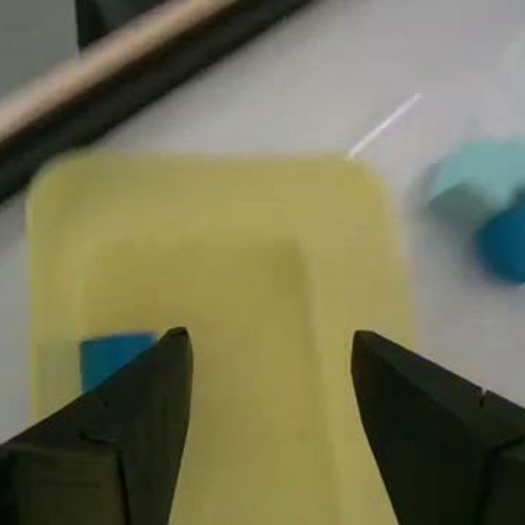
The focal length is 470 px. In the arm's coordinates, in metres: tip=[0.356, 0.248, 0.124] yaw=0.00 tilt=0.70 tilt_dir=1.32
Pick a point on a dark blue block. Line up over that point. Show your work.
Dark blue block: at (514, 235)
Spot straight below the gripper: (204, 385)
Gap right in the picture: about 0.153 m
Gap up in the picture: about 0.075 m
Picture right, in the arm's axes = (cos(yaw), sin(yaw)) = (cos(0.00), sin(0.00)) = (1.000, 0.000)
Picture up, in the arm's axes = (-sin(yaw), cos(yaw)) = (0.000, 1.000)
Move = gap right * picture right + gap up * picture up = 0.153 * (1.000, 0.000) + 0.075 * (0.000, 1.000) = (0.153, 0.075) m
New position = tip + move = (0.356, 0.248) + (0.153, 0.075) = (0.509, 0.323) m
Length of the move = sqrt(0.153^2 + 0.075^2) = 0.170 m
Lined up before moving (within 0.02 m)? 0.170 >= 0.02, so no
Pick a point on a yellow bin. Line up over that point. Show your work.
Yellow bin: at (238, 248)
Spot straight below the gripper: (204, 385)
Gap right in the picture: about 0.015 m
Gap up in the picture: about 0.065 m
Picture right, in the arm's axes = (cos(yaw), sin(yaw)) = (cos(0.00), sin(0.00)) = (1.000, 0.000)
Picture up, in the arm's axes = (-sin(yaw), cos(yaw)) = (0.000, 1.000)
Move = gap right * picture right + gap up * picture up = 0.015 * (1.000, 0.000) + 0.065 * (0.000, 1.000) = (0.015, 0.065) m
New position = tip + move = (0.356, 0.248) + (0.015, 0.065) = (0.371, 0.313) m
Length of the move = sqrt(0.015^2 + 0.065^2) = 0.067 m
Lined up before moving (within 0.02 m)? 0.067 >= 0.02, so no
